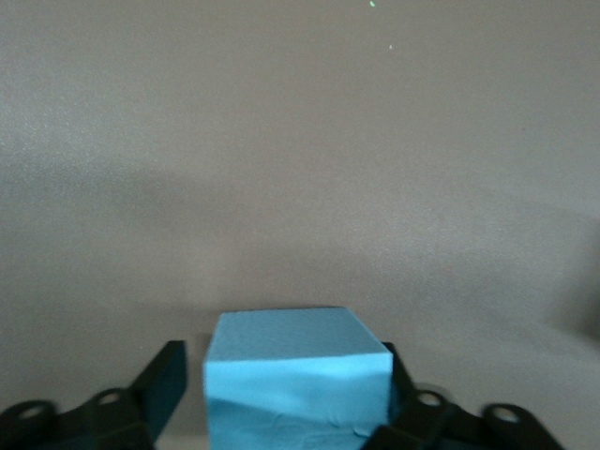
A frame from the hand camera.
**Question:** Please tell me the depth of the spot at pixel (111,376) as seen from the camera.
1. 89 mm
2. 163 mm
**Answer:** 2

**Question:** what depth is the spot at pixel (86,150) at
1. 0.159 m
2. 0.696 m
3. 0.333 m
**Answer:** 1

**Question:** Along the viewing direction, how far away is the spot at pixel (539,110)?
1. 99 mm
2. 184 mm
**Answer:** 2

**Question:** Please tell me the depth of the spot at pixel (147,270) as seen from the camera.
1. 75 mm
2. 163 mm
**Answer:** 2

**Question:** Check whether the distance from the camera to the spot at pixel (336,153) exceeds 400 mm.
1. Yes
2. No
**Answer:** 2

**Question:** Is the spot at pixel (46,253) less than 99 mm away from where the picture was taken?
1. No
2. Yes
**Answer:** 1

